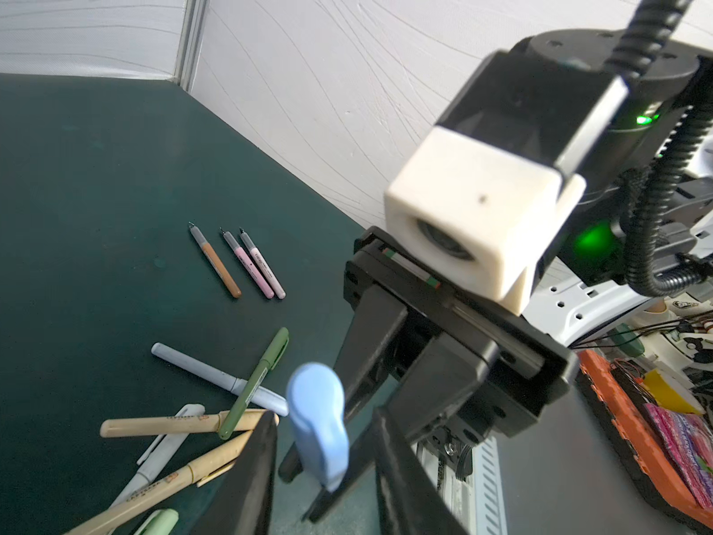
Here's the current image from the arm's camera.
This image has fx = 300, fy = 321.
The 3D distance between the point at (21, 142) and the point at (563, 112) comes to 0.523 m.
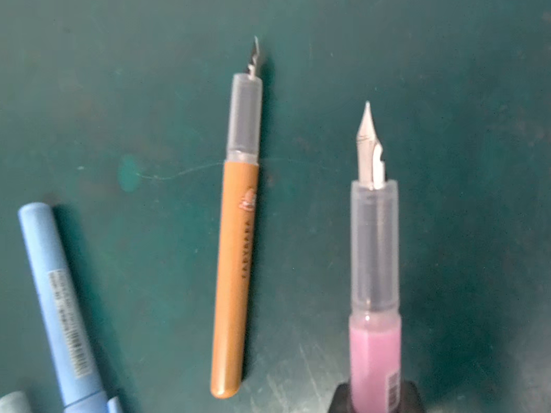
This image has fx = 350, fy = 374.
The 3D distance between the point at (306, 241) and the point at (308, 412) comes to 0.058 m.
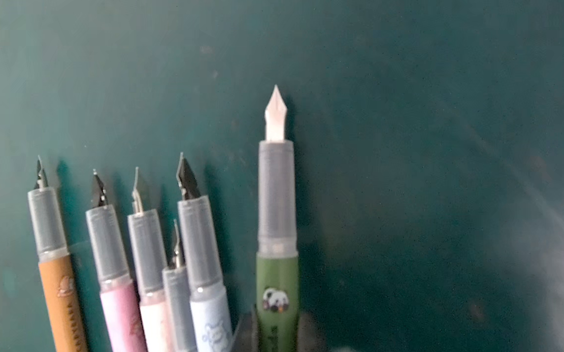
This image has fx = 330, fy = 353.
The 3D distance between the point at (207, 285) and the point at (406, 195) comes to 0.067 m.
